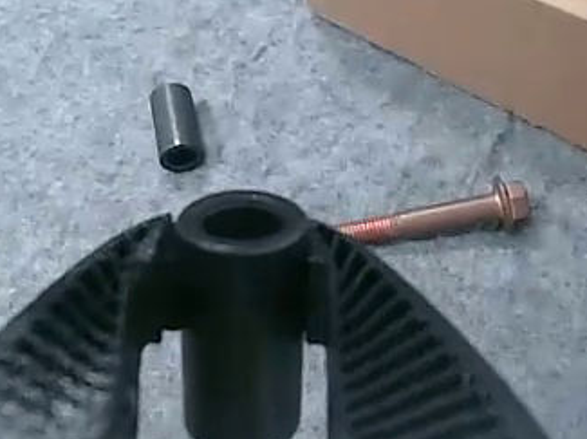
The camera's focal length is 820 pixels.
1. Is the loose bolt a place that the black sleeve at 244,329 reaches by moving closer to the camera or farther from the camera?
A) farther B) closer
A
2. In the wrist camera image, does the loose bolt need to be moved right or left to be at the loose sleeve at 177,125?
A) left B) right
A
3. In image coordinates, must the black sleeve at 244,329 move up or down to reach the loose sleeve at 177,125?
A) down B) up
B
